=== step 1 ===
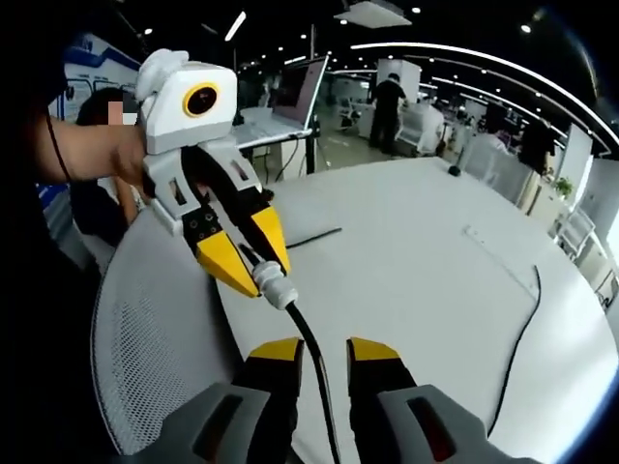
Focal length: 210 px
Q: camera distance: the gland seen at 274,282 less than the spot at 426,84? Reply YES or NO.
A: YES
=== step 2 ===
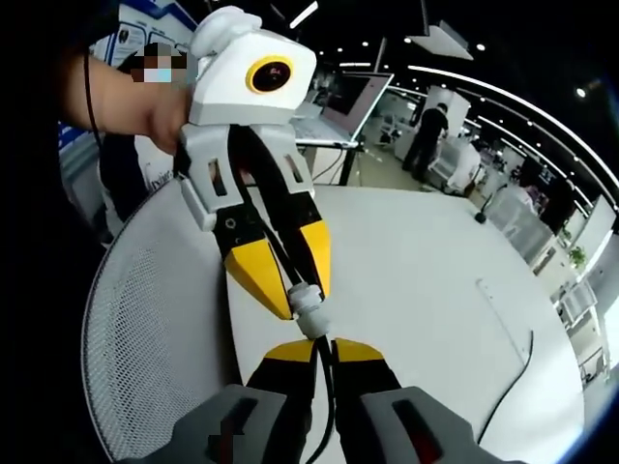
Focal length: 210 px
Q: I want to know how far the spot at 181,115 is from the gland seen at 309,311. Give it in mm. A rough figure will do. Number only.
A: 152
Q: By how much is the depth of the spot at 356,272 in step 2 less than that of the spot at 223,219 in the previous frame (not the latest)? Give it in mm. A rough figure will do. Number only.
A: 69
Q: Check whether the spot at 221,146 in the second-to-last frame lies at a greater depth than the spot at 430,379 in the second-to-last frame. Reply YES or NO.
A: NO
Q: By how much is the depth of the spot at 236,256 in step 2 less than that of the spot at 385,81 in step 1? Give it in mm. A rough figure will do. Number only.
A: 2371
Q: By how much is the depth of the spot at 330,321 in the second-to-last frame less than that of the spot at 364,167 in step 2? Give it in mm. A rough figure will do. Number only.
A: 2697
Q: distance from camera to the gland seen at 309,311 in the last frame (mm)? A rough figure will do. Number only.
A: 111
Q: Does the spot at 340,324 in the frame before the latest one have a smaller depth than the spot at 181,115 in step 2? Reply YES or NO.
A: NO
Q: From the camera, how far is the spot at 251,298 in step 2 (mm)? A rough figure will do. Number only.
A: 300
